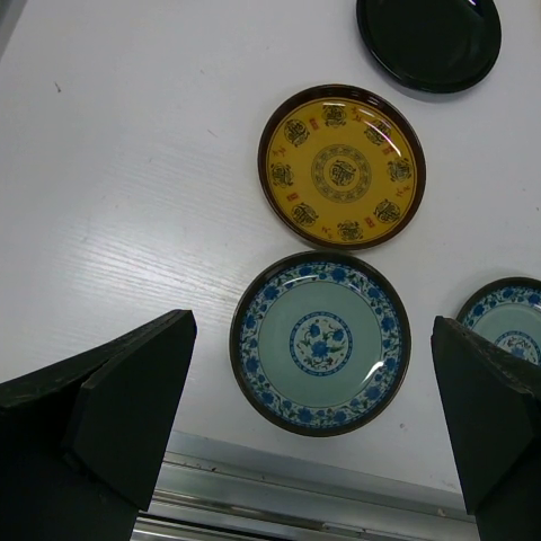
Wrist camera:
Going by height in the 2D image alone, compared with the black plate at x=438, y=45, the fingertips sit lower.
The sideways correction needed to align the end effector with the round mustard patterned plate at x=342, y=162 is 16 mm to the right.
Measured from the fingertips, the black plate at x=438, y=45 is 391 mm away.
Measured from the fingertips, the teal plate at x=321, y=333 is 228 mm away.
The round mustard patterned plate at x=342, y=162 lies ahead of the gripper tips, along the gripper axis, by 249 mm.
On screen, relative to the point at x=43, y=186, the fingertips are lower.
